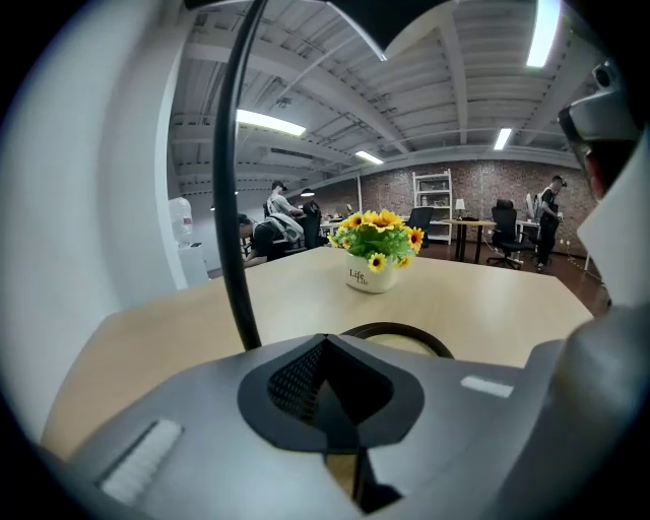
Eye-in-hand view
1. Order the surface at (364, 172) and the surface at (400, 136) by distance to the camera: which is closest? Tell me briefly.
It's the surface at (400, 136).
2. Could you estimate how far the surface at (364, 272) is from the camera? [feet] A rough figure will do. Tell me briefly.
It's roughly 1 foot from the lens.
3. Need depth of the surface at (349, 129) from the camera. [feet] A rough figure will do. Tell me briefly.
The camera is 9 feet from the surface at (349, 129).
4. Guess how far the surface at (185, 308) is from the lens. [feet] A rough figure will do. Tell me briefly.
About 1 foot from the camera.
